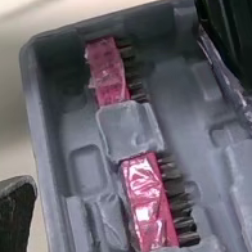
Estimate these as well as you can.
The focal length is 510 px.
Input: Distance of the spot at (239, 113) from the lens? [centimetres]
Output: Depth: 24.4 cm.
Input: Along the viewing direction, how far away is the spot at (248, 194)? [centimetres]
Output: The camera is 21.8 cm from the spot at (248, 194).
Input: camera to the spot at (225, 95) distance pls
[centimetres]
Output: About 25.1 cm from the camera.
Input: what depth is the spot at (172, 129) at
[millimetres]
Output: The depth is 243 mm.
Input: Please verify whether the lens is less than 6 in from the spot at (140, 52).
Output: no
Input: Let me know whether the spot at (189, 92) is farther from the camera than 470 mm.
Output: no
